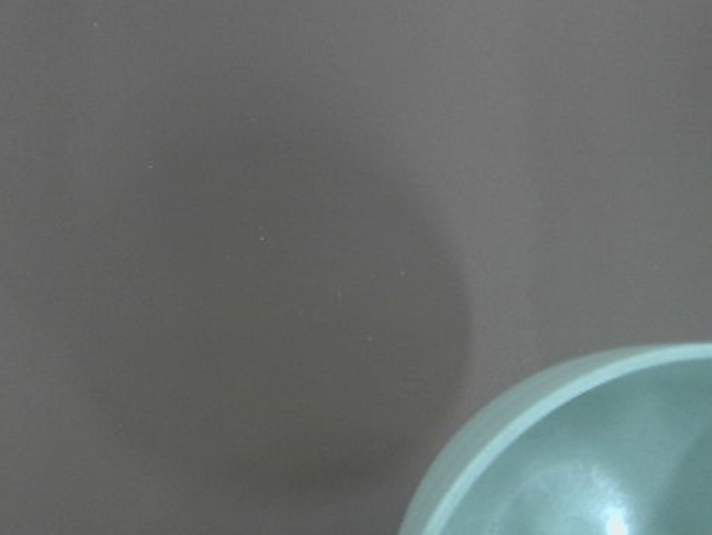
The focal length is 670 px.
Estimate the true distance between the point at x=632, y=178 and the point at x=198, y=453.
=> Just about 199mm.
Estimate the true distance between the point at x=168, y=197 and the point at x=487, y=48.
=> Just about 129mm.
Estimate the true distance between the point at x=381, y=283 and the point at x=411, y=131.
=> Just about 57mm.
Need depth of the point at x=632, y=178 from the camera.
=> Around 267mm.
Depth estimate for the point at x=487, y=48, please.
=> Close to 249mm.
